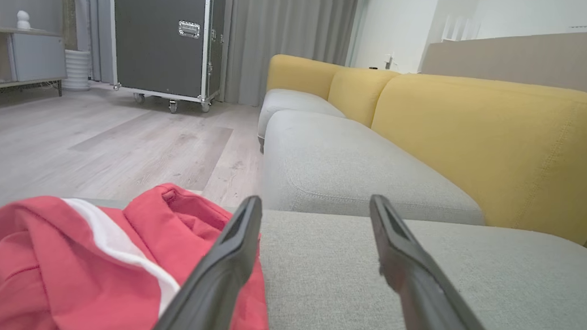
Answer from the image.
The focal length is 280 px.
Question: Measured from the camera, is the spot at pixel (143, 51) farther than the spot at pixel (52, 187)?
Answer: yes

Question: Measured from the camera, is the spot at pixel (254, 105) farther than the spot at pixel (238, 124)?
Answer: yes

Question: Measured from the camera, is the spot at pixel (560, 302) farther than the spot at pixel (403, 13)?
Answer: no

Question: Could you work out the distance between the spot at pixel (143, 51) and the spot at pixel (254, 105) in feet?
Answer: 4.7 ft

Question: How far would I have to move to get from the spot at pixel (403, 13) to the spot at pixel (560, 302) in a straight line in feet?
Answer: 7.5 ft

